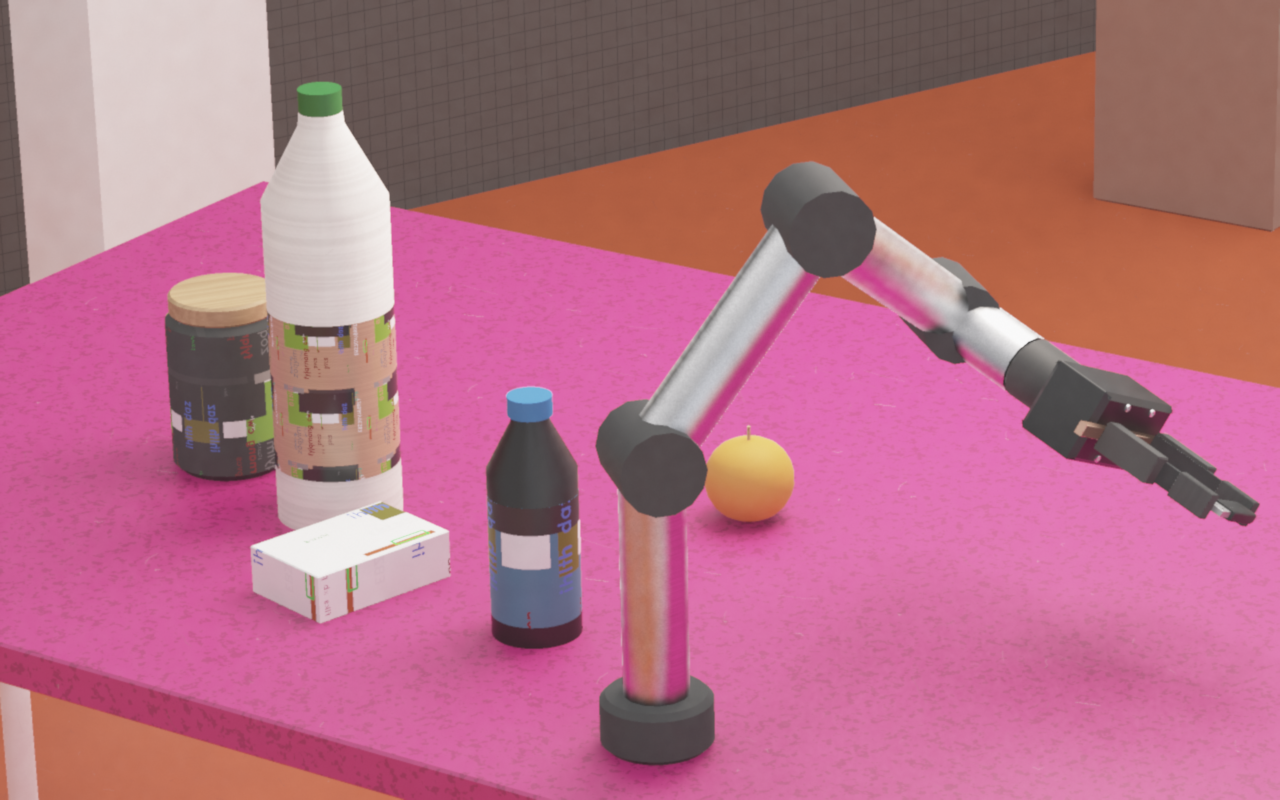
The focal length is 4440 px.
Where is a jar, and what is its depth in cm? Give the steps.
Location: (220, 377)
Edges: (213, 274), (224, 480)
Apparent span = √((224 - 213)² + (480 - 274)²) = 206 px
True span ≈ 14.8 cm
Depth = focal length · true span / apparent span = 4440 · 14.8 / 206 = 319.0 cm
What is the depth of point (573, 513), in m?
2.88
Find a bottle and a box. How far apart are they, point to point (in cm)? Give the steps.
Bottle: pixel (330, 321), depth ≈ 302.9 cm
Box: pixel (350, 562), depth ≈ 295.6 cm
Difference in the image plane ≈ 16.3 cm
Depth difference = 302.9 - 295.6 = 7.3 cm
Distance = √(difference in the image plane² + depth difference²) = √(16.3² + 7.3²) = 17.9 cm
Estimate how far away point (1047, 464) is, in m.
3.18
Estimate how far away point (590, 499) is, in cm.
313.7
